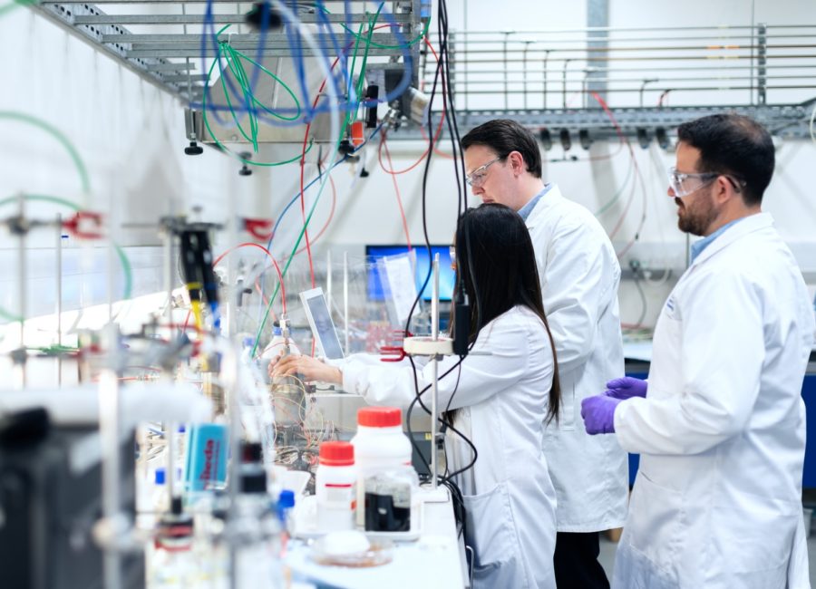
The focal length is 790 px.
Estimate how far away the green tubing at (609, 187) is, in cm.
391.2
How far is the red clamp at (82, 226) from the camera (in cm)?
84.8
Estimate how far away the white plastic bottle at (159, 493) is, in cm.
126.3
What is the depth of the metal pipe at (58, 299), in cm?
133.5
